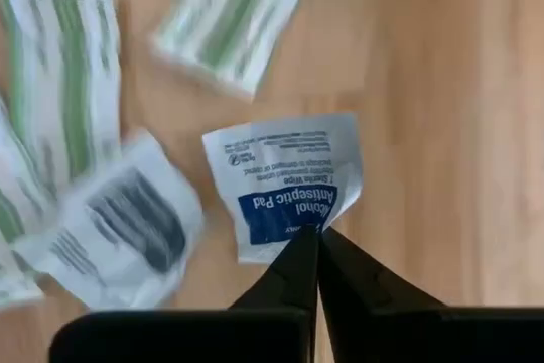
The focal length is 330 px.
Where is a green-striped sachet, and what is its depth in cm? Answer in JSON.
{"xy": [64, 33], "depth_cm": 10.2}
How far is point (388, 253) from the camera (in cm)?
11.5
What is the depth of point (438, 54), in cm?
10.5
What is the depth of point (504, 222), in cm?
11.4
